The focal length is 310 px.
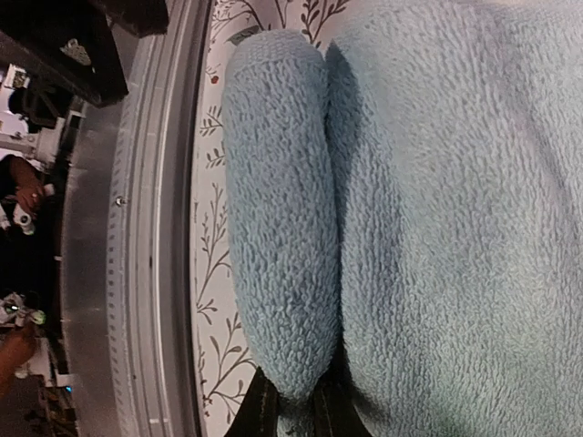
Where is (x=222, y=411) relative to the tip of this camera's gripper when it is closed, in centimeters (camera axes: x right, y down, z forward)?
(-3.8, 5.0, 4.6)

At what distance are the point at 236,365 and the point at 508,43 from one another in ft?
0.542

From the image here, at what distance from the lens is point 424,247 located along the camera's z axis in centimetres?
7.9

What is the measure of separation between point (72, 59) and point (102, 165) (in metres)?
0.277

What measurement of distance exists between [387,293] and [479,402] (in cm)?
4.4

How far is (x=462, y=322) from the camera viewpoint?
0.073 meters

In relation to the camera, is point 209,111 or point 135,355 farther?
point 135,355

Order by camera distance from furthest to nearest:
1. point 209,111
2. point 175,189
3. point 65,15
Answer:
point 175,189
point 209,111
point 65,15

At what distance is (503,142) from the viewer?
67 mm

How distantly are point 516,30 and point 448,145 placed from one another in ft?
0.143

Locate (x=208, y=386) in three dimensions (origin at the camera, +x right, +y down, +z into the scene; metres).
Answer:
(-0.046, 0.093, 0.149)

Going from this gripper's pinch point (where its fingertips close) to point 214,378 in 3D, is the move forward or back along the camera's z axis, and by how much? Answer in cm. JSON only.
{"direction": "forward", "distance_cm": 5.2}

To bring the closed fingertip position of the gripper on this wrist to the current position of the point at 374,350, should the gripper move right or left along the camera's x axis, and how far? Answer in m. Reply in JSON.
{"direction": "right", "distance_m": 0.021}

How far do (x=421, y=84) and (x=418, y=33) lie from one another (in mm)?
16

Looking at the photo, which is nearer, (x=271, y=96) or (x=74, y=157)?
(x=271, y=96)

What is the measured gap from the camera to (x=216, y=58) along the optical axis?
0.588 ft

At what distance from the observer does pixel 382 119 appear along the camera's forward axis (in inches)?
3.31

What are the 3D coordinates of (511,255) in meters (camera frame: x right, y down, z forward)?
(0.056, 0.010, 0.066)

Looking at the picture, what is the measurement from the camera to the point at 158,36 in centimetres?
27.4

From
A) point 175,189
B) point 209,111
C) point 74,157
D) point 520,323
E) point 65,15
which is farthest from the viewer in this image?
point 74,157

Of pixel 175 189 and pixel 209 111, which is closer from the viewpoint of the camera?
pixel 209 111

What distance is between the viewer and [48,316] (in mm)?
672

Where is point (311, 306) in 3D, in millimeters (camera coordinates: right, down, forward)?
(5, 23, 78)

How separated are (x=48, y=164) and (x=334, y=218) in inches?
39.02

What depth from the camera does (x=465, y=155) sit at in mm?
72

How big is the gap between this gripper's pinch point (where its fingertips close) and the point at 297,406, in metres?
0.025

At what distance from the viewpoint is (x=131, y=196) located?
24.1 cm
